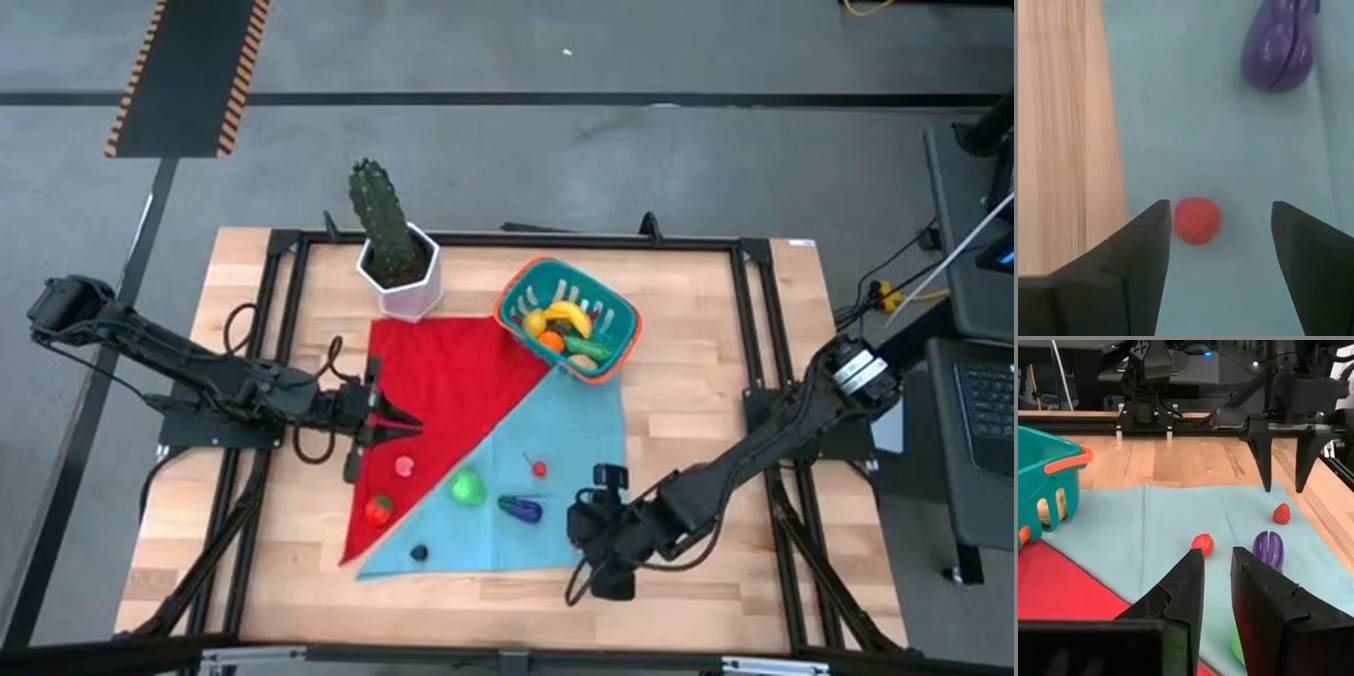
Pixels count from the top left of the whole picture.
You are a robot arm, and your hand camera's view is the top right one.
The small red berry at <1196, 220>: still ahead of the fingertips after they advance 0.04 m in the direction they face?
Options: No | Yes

No

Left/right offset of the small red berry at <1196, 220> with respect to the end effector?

0.01 m left

